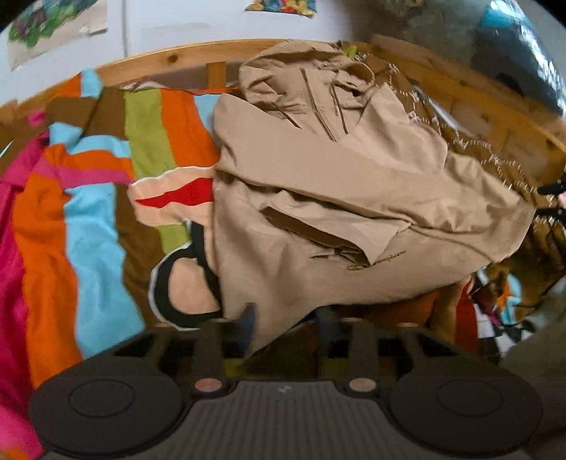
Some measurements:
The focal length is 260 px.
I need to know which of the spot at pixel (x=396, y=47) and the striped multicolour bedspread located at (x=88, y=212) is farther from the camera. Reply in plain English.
Looks like the spot at pixel (x=396, y=47).
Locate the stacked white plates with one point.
I can't tell, because I don't see any stacked white plates.
